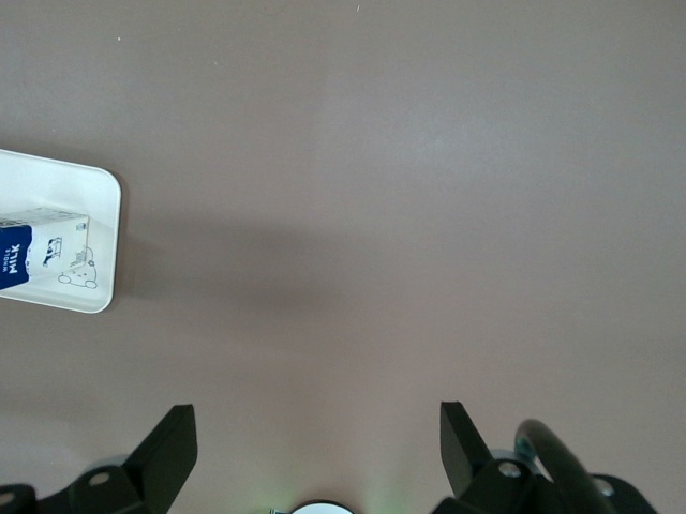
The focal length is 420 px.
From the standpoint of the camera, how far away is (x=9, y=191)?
596 mm

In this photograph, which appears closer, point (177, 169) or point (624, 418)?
point (177, 169)

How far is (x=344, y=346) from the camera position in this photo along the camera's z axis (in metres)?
0.631

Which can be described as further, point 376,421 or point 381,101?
point 376,421

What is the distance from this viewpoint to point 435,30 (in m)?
0.542

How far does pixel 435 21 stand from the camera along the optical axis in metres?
0.540

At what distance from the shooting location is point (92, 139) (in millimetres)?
584

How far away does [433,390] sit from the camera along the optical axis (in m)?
0.640

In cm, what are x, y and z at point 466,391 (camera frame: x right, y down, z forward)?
(18.7, 20.5, 63.8)

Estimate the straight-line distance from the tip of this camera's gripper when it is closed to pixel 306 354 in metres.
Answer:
0.483

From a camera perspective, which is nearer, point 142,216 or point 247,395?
point 142,216

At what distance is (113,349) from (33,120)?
1.159 feet

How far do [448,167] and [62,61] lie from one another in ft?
1.811

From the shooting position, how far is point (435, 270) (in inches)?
23.76

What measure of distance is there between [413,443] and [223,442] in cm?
30.7

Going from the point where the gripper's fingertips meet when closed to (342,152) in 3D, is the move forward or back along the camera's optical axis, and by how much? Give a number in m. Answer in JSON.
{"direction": "forward", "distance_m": 0.412}

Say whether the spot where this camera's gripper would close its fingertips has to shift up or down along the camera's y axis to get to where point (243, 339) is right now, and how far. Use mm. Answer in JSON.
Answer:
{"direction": "down", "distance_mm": 65}

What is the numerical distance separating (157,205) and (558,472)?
0.609 m

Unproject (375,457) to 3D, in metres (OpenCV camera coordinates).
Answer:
(0.048, 0.321, 0.666)

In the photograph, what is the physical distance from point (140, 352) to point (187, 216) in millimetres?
231

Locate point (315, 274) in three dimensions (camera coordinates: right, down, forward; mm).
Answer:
(-44, 23, 611)

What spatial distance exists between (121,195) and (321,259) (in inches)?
11.94

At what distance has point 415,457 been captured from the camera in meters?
0.663

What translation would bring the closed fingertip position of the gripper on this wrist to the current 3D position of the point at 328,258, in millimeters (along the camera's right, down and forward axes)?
(-14, -60, 442)

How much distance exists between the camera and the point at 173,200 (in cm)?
59.7
